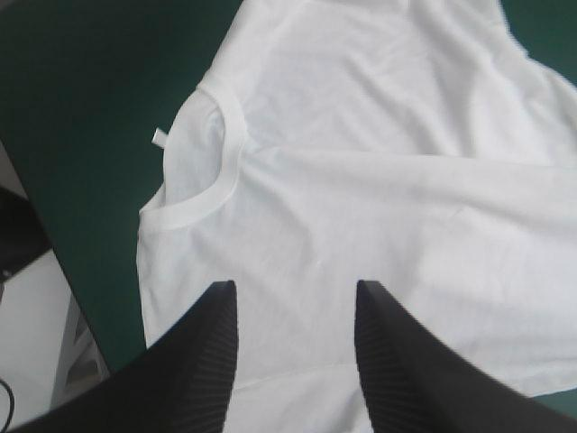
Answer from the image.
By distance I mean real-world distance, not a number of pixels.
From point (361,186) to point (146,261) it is 206 mm.
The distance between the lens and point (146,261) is 406 mm.
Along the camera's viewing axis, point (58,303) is 434 mm out.
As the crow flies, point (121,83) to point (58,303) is 247 mm.
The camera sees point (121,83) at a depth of 513 mm.
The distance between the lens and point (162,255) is 405 mm.
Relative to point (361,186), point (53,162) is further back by 90 mm.
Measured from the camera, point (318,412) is 331 mm away.
